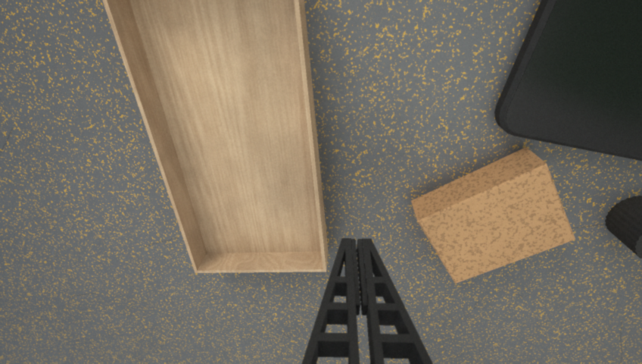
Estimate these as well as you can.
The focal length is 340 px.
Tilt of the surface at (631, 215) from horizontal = 89°
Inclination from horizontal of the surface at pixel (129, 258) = 0°
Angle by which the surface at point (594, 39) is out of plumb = 90°
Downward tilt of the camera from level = 62°
